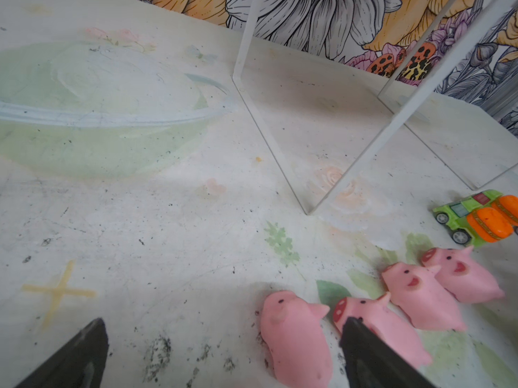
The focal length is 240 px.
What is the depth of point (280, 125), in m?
0.276
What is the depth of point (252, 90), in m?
0.307
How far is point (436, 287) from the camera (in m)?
0.163
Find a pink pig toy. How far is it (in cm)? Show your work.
Pixel: (291, 332)
Endpoints: (269, 347), (327, 344)
Size in the image = sqrt((327 - 269)^2 + (347 - 344)^2) = 58 px
Real size: about 2.9 cm
Depth = focal length * real size / size in the image = 240 * 2.9 / 58 = 12.0 cm
